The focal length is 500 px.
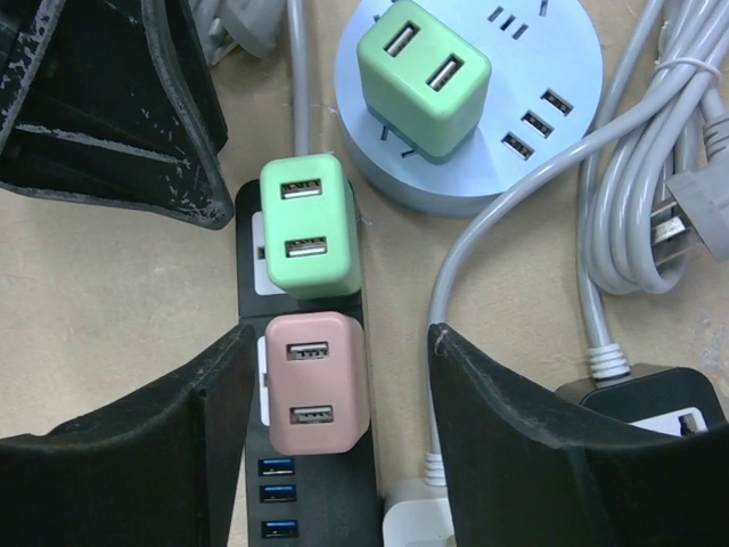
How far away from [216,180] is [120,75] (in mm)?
46

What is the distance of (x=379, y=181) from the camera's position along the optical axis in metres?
0.212

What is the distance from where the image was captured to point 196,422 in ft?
0.293

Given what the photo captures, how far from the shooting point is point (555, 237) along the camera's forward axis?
0.219 metres

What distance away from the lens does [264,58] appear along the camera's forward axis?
0.793 feet

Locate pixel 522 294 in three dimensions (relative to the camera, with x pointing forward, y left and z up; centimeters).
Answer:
(21.5, -6.8, -0.9)

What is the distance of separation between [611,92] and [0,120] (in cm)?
22.7

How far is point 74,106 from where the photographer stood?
5.31 inches

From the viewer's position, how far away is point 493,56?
0.202m

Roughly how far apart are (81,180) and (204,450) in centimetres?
10.4

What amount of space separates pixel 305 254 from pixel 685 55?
16.6cm

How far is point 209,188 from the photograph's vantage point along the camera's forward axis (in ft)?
0.562

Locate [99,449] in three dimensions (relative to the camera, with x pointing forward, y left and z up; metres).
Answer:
(0.054, 0.030, -0.020)

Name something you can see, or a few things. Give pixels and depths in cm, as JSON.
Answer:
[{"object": "pink plug", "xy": [316, 382], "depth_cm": 14.0}, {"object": "black power strip", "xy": [333, 501], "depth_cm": 17.5}]

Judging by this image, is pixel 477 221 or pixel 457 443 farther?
pixel 477 221

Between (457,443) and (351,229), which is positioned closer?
(457,443)

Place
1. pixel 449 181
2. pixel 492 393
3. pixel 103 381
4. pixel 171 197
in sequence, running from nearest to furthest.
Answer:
pixel 492 393
pixel 171 197
pixel 449 181
pixel 103 381

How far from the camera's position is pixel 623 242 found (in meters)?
0.184
